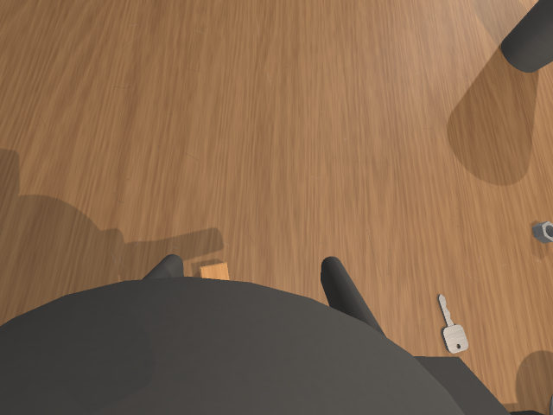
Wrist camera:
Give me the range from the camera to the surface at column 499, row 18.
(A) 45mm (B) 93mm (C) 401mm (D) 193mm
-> (C)
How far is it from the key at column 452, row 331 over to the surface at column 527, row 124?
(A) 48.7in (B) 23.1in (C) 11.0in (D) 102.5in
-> (C)
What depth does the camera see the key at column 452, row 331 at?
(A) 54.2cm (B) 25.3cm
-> (B)
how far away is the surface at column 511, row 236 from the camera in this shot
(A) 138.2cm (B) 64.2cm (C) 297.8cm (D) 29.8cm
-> (D)
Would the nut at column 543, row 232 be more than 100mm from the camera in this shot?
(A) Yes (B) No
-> (A)
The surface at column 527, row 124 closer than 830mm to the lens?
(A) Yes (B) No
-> (A)
